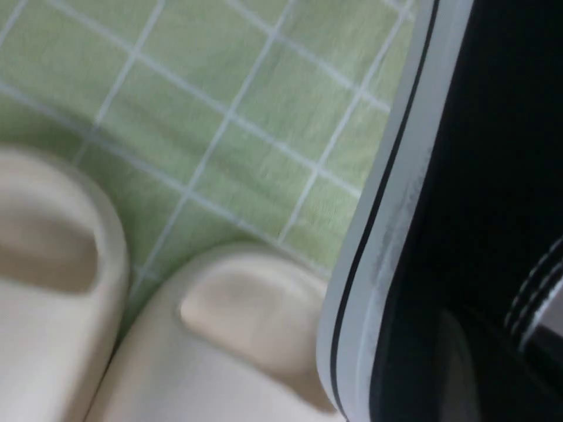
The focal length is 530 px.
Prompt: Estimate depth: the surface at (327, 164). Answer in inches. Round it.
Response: roughly 10 inches

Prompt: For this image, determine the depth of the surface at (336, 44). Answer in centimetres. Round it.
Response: roughly 26 centimetres

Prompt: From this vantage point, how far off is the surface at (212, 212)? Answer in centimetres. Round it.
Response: roughly 25 centimetres

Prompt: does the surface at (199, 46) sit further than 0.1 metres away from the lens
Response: yes

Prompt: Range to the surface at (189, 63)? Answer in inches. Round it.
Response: roughly 10 inches

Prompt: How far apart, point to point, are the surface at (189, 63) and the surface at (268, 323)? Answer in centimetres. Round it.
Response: roughly 12 centimetres

